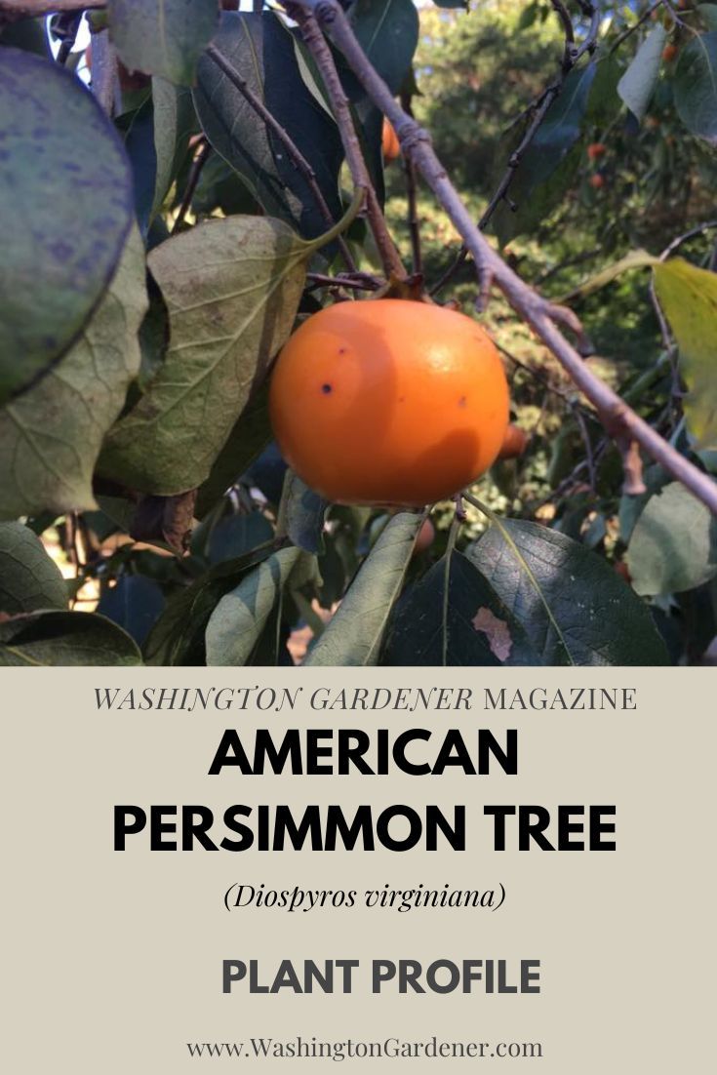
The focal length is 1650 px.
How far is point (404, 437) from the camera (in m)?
0.407
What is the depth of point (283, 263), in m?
0.445
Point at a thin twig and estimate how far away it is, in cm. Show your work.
Location: (284, 139)
Edges: (215, 45), (355, 271)
Span in pixels = √((355 − 215)² + (271 − 45)²) = 266 px
Physical span ≈ 8.2 cm
Distance = focal length × physical span ÷ span in pixels = 1650 × 8.2 ÷ 266 = 50.9 cm
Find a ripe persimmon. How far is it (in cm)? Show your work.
Location: (389, 402)
Edges: (269, 400), (507, 402)
Span in pixels = √((507 − 269)² + (402 − 400)²) = 238 px
Physical span ≈ 6.0 cm
Distance = focal length × physical span ÷ span in pixels = 1650 × 6.0 ÷ 238 = 41.6 cm
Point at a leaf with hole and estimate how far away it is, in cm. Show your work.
Location: (566, 597)
Edges: (484, 537), (664, 663)
Span in pixels = √((664 − 484)² + (663 − 537)²) = 220 px
Physical span ≈ 7.5 cm
Distance = focal length × physical span ÷ span in pixels = 1650 × 7.5 ÷ 220 = 56.2 cm
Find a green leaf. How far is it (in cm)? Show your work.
Location: (208, 348)
Edges: (145, 491), (263, 218)
Span in pixels = √((263 − 145)² + (491 − 218)²) = 297 px
Physical span ≈ 7.9 cm
Distance = focal length × physical span ÷ span in pixels = 1650 × 7.9 ÷ 297 = 43.9 cm
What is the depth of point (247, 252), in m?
0.438
